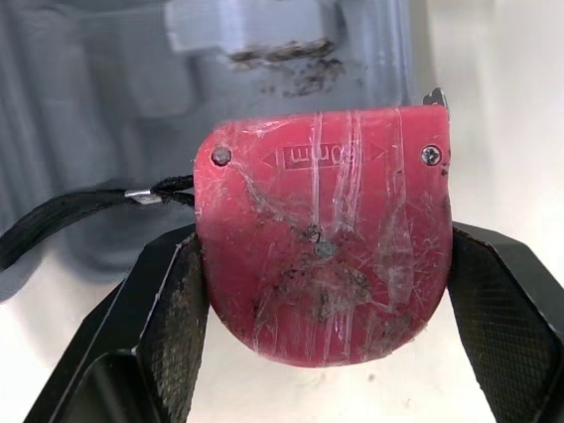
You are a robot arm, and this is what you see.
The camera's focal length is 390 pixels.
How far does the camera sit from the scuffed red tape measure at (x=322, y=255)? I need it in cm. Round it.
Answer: 9
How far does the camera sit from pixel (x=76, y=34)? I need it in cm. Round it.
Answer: 12
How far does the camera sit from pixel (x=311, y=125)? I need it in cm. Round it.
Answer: 8
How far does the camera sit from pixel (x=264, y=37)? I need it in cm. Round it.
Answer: 13
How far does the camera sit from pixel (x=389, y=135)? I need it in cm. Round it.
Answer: 8
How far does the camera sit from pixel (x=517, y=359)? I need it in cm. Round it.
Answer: 6
